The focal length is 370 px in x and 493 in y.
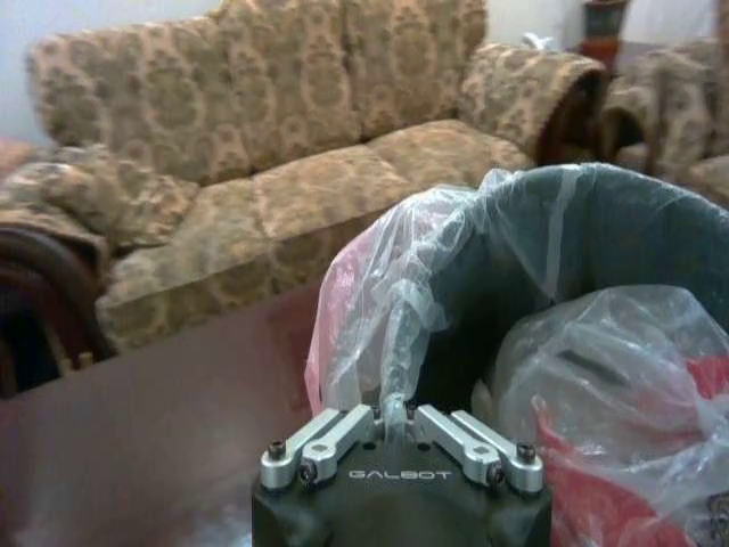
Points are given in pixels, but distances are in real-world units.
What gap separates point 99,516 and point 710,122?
6.046 ft

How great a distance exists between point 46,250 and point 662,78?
2.040 m

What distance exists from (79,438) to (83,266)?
2.161 ft

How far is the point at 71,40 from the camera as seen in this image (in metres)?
1.400

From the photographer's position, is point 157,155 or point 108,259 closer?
point 108,259

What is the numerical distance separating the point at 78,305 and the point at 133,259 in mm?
186

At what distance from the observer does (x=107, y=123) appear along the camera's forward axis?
147.6cm

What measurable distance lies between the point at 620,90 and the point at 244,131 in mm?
1520

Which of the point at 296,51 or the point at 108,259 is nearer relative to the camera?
the point at 108,259

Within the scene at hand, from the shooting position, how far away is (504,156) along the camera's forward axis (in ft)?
4.830

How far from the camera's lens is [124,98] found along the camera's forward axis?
1.480m

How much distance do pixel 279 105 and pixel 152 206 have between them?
64.5cm

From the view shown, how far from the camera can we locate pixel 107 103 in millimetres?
1465

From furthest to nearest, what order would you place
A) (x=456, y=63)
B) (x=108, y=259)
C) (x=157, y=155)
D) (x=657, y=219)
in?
(x=456, y=63) > (x=157, y=155) > (x=108, y=259) > (x=657, y=219)

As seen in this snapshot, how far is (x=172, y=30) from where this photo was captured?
4.944 ft

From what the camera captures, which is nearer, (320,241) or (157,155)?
(320,241)

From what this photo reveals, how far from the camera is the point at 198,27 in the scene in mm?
1546

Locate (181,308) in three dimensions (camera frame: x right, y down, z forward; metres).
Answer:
(-0.602, 0.076, 1.201)

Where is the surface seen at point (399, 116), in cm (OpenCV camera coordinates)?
(15.9, -59.2, 182.3)

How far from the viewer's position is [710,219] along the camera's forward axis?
253 mm

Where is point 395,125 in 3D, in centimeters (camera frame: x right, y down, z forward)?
(14.3, -56.0, 182.9)

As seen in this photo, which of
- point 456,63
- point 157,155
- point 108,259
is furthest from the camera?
point 456,63

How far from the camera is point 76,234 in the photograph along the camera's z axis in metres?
1.148
